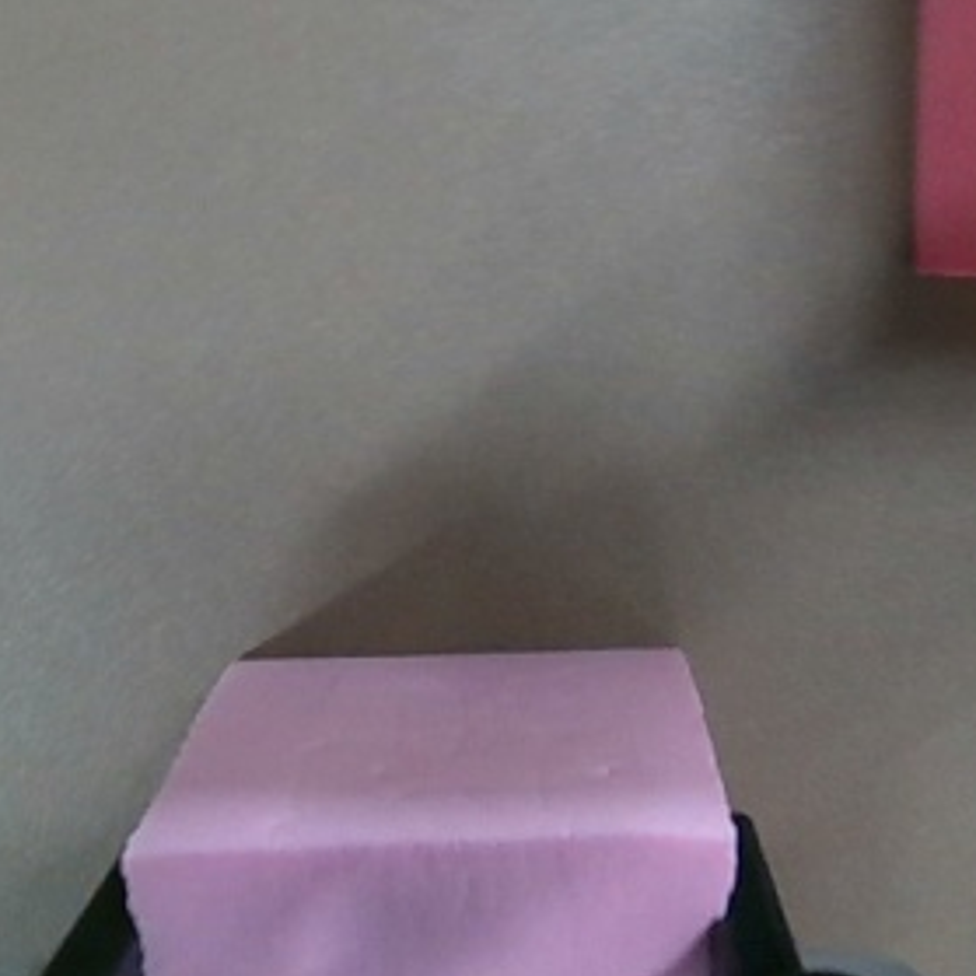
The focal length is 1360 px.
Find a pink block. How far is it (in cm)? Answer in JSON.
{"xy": [428, 883], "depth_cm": 13.0}
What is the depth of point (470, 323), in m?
0.181
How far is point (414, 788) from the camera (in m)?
0.139
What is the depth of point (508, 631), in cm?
18.5
